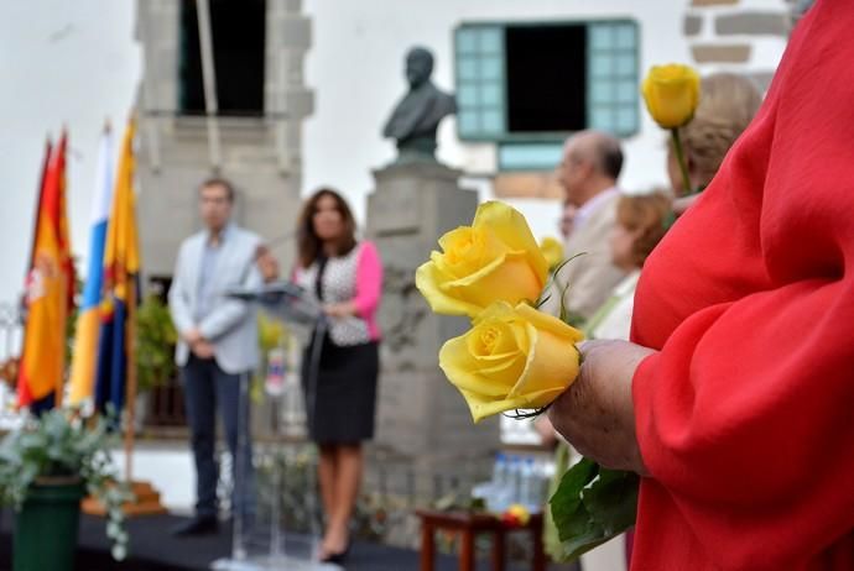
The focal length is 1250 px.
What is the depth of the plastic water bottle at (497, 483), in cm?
441.0
